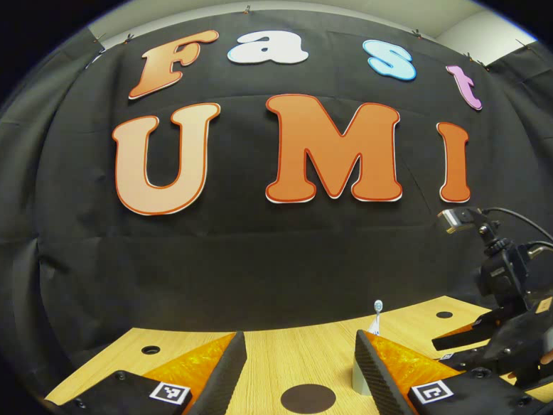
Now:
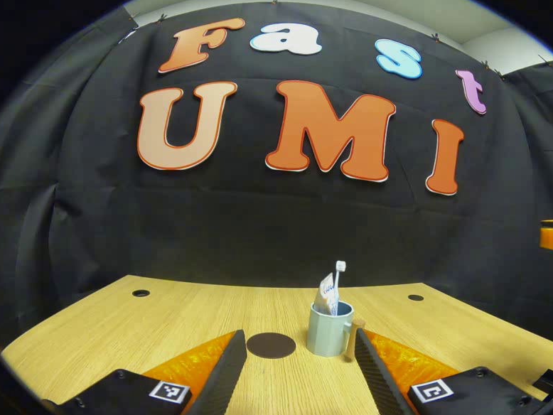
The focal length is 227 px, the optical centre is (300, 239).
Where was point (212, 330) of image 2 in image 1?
hidden
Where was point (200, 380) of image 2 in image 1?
on the gripper
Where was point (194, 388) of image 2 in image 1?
on the gripper
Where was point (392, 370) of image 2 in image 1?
on the gripper
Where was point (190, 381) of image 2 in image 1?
on the gripper
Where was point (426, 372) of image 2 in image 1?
on the gripper
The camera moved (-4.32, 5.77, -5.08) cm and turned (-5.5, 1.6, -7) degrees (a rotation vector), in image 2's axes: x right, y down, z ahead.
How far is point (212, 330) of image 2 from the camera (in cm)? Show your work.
Same point in image 1: hidden, so can't triangulate
Estimated depth ≈ 41.6 cm
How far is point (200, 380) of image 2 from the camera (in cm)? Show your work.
Same point in image 1: it moves with the camera, so can't triangulate
Estimated depth ≈ 8.0 cm
